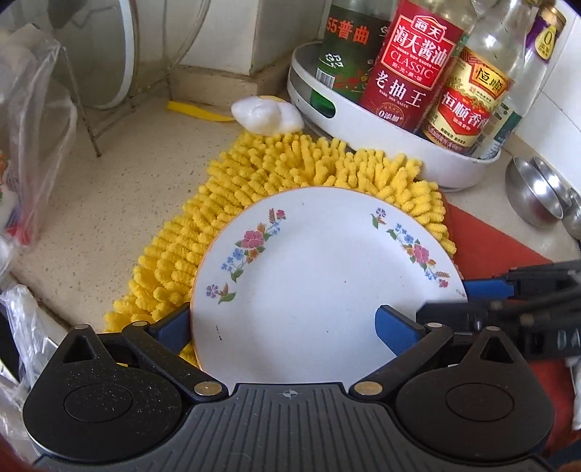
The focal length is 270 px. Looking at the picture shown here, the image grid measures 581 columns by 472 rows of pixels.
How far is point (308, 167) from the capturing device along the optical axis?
214 millimetres

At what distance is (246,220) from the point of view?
15.7cm

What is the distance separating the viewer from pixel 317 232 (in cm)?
16.8

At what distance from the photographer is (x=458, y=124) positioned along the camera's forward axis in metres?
0.195

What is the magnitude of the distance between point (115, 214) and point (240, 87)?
0.601 ft

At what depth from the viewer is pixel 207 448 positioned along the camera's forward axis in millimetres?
40

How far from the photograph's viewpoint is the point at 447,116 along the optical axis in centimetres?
19.7

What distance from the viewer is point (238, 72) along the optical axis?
10.03 inches

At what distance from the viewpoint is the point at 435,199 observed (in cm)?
20.3

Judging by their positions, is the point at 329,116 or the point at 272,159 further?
the point at 329,116

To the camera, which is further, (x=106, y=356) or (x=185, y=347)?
(x=185, y=347)

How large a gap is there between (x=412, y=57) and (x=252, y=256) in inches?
7.41

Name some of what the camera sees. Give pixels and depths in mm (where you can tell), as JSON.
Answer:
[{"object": "glass lid", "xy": [108, 54]}, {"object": "yellow chenille mat", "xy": [255, 181], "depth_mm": 196}]

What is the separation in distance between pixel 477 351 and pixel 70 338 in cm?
14.2

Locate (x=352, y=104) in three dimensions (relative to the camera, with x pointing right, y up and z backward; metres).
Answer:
(0.055, 0.125, -0.212)

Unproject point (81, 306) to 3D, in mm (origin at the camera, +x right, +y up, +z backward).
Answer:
(-141, -41, -140)

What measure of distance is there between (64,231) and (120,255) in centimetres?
6.7

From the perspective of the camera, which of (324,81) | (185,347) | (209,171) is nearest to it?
(185,347)
